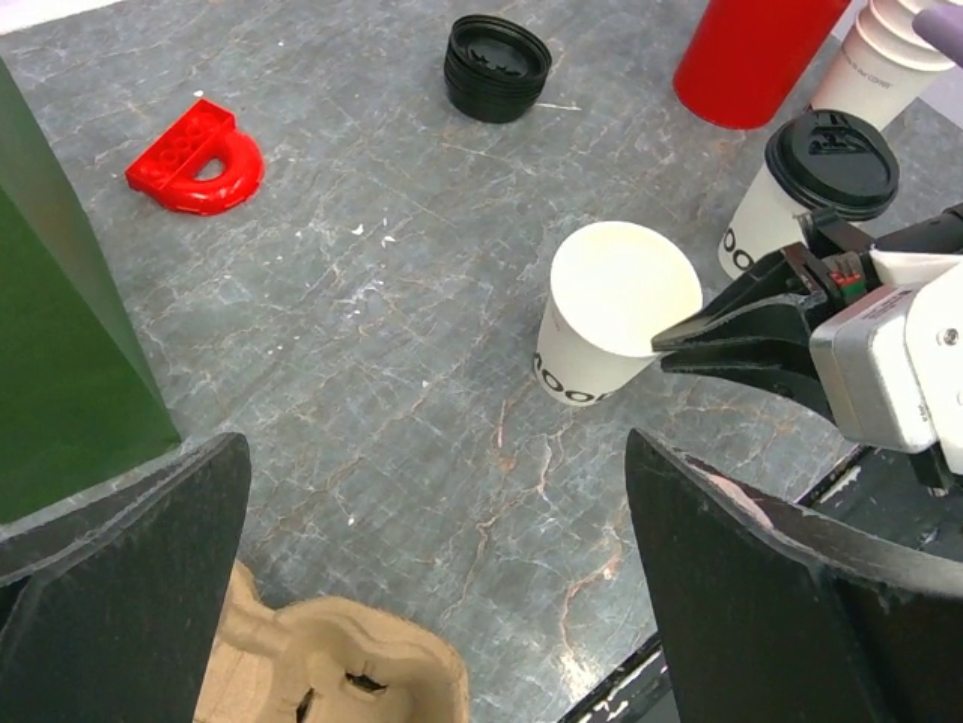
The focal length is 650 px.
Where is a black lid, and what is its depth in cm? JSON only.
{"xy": [829, 157], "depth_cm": 43.3}
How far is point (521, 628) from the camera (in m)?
0.38
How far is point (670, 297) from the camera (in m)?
0.37
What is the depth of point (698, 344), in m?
0.32
